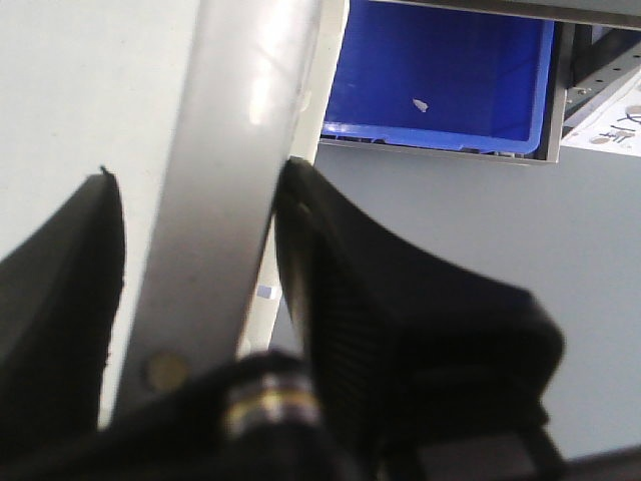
front-most of the point at column 538, row 237, the point at column 148, row 192: the point at column 148, row 192
farthest of the point at column 305, row 30 and the point at column 135, row 212: the point at column 135, row 212
camera range to the point at column 492, row 453: 0.060 metres
the point at column 135, row 316 distance from lens: 0.080 metres
true distance the point at column 135, row 212 to the point at column 135, row 316: 0.258 metres
the point at column 379, row 263 depth value: 0.077 metres
